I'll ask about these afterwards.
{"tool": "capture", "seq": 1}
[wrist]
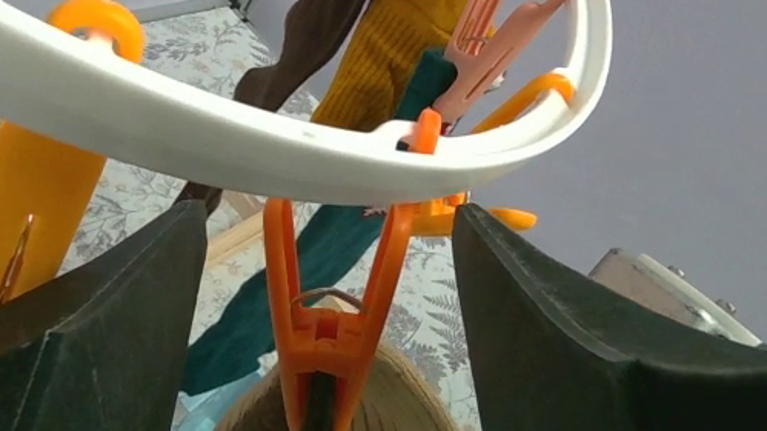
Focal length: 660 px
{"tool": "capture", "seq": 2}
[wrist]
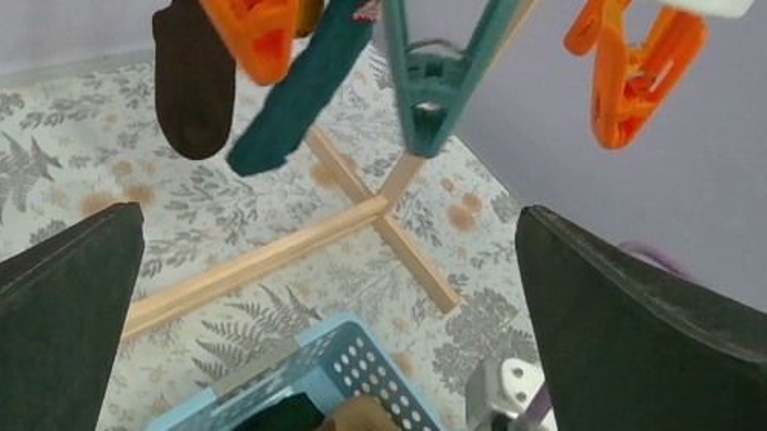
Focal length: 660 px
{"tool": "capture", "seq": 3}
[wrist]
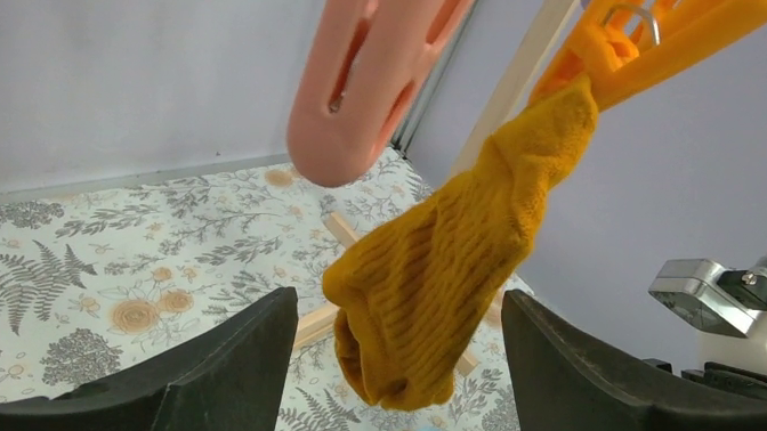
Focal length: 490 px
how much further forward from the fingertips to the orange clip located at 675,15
Roughly 0.7 inches.
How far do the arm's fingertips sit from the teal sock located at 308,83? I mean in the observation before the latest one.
About 14.6 inches from the teal sock located at 308,83.
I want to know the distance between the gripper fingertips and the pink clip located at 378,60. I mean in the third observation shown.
Roughly 3.6 inches.
